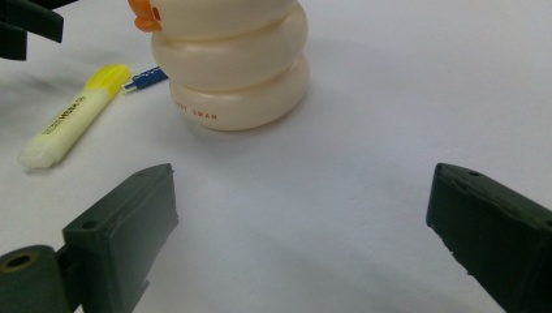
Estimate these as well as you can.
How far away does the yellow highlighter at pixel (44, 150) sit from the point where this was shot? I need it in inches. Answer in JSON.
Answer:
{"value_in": 7}
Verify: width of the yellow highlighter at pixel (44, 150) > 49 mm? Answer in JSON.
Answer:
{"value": false}
